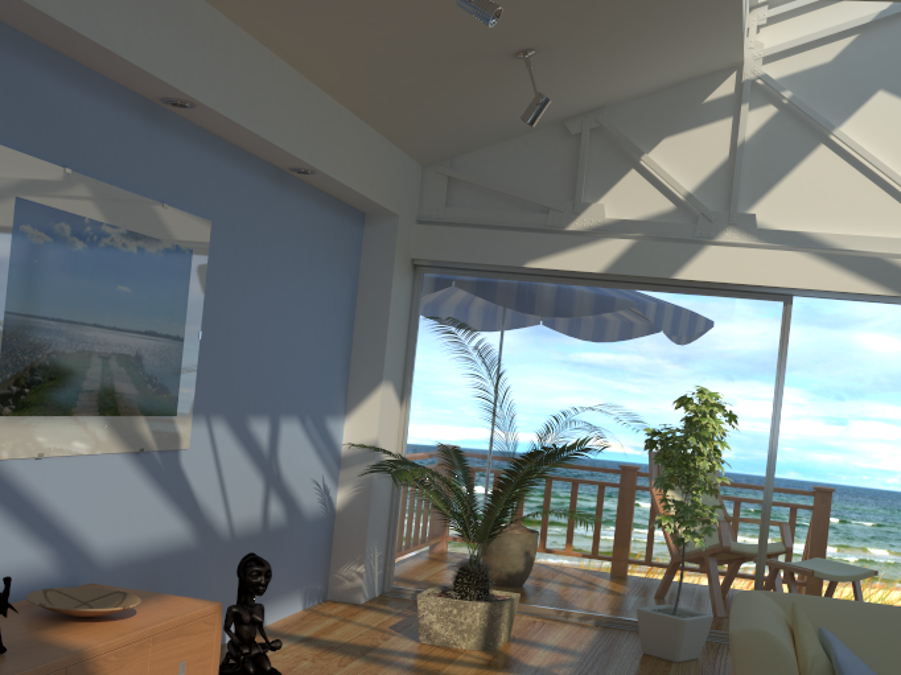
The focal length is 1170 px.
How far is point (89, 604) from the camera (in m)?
3.60
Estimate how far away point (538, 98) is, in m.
5.48
